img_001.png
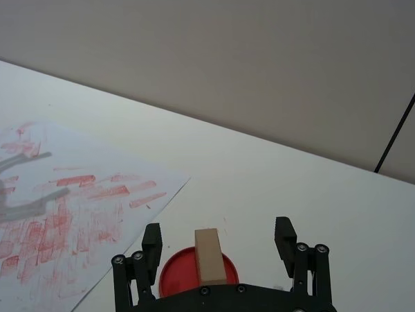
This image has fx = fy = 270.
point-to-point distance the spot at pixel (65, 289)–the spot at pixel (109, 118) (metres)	0.276
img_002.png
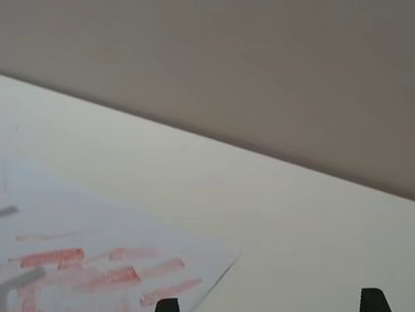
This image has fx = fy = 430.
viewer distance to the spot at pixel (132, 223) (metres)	0.341
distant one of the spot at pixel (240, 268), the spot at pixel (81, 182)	spot at pixel (81, 182)
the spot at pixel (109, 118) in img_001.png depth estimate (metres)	0.431
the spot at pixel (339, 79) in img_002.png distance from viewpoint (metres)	0.375
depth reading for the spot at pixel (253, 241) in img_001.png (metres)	0.260
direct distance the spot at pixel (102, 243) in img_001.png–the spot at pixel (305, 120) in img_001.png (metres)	0.307
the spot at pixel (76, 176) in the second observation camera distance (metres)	0.399
